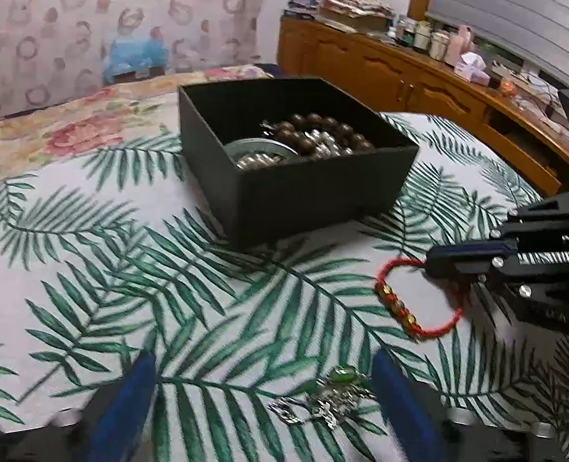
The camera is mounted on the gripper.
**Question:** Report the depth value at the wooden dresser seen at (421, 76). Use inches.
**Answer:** ~48 in

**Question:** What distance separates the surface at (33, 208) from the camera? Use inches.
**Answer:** ~7 in

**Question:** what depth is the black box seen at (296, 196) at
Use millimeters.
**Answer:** ~169 mm

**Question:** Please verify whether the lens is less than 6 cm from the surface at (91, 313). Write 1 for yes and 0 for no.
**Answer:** 0

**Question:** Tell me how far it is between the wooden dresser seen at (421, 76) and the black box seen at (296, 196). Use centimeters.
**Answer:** ~138 cm

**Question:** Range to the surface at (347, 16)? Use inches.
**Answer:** ~56 in

